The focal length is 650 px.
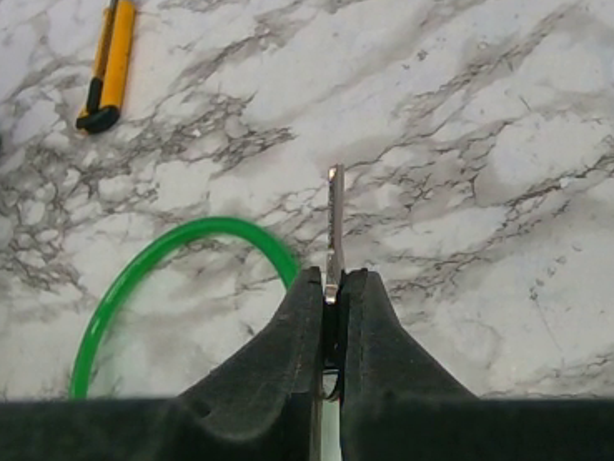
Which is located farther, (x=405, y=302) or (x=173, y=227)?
(x=173, y=227)

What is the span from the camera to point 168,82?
0.544m

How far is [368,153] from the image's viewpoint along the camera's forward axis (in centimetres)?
42.1

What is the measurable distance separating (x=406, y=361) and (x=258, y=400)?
0.074 feet

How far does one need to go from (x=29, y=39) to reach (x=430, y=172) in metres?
0.478

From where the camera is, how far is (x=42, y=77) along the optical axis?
640 millimetres

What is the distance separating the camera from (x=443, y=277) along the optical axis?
0.369m

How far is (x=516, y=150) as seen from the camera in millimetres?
369

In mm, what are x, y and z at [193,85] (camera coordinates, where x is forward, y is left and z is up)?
(528, 89, 116)

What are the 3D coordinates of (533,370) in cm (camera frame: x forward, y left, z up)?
(32.8, -11.6, -7.2)

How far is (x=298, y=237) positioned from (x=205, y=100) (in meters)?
0.155

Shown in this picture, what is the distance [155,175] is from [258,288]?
14.4 centimetres

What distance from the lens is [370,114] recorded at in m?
0.431

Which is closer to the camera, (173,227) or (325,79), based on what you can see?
(325,79)

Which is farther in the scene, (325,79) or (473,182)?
(325,79)

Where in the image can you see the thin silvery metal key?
(331,217)

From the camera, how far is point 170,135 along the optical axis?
0.523 metres

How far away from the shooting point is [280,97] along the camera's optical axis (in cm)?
47.6

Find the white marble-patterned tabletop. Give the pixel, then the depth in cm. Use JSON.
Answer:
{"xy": [534, 82], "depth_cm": 37.6}
